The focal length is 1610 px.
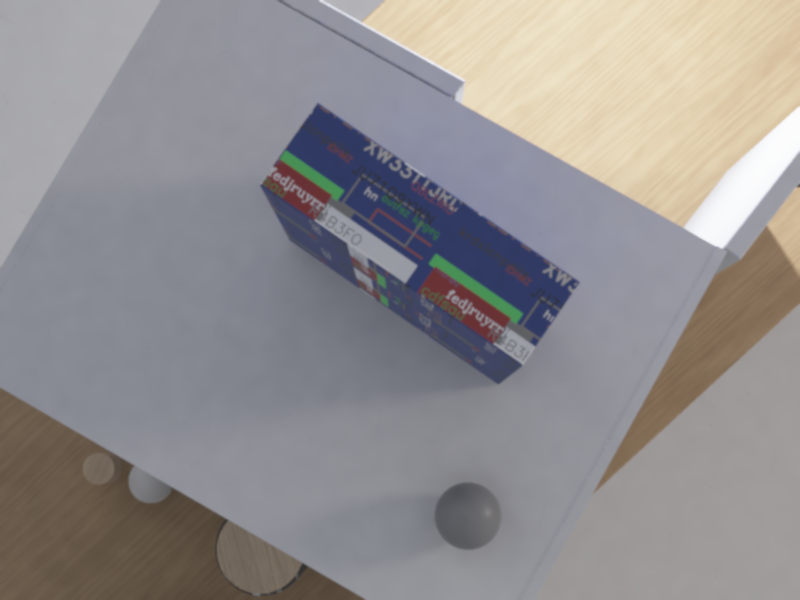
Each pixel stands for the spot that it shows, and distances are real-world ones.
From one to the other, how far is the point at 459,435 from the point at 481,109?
69.4 cm

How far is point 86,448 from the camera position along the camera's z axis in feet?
5.41

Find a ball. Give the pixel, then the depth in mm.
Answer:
[468, 516], 1004 mm

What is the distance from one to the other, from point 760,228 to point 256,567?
655mm

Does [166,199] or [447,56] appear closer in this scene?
[166,199]

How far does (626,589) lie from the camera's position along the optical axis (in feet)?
8.33

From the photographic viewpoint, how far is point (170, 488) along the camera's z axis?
161.7cm

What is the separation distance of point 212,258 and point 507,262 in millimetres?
287

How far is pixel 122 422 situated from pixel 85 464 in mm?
573

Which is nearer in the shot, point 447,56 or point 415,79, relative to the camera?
point 415,79

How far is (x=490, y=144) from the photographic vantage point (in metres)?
1.07

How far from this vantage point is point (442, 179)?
1068 mm

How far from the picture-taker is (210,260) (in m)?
1.06

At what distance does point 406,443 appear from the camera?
1.05 metres

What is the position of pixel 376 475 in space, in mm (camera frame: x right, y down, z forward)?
(-15, 114, 1049)

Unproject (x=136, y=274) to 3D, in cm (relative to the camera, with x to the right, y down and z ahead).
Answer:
(-17.4, -1.7, 106.3)

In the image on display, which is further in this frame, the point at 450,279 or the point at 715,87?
the point at 715,87

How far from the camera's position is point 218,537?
1.53 m
